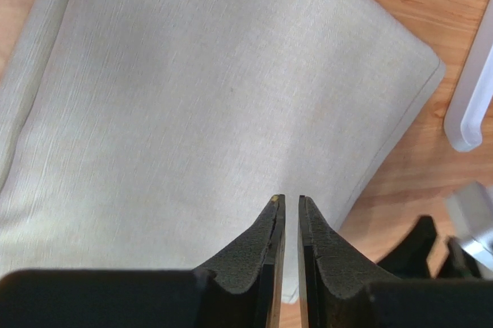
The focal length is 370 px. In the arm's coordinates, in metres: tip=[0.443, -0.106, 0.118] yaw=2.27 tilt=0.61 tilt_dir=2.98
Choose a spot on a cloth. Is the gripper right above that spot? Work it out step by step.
Cloth: at (180, 103)
Where the gripper would land: (213, 116)
Offset right in the image ≈ -0.019 m
Offset up in the image ≈ 0.011 m
Image right, in the arm's axes = (cos(yaw), sin(yaw)) = (cos(2.27), sin(2.27)) = (-0.644, 0.765)
Image up, in the arm's axes = (-sin(yaw), cos(yaw)) = (-0.765, -0.644)
Move = offset right · image right + offset up · image up = -0.019 · (-0.644, 0.765) + 0.011 · (-0.765, -0.644) = (0.004, -0.022) m
Goal = tip + move = (0.443, -0.106) + (0.004, -0.022) = (0.447, -0.128) m
Distance to move = √(0.004² + (-0.022)²) = 0.022 m
Lined up (within 0.02 m)? 0.022 ≥ 0.02, so no
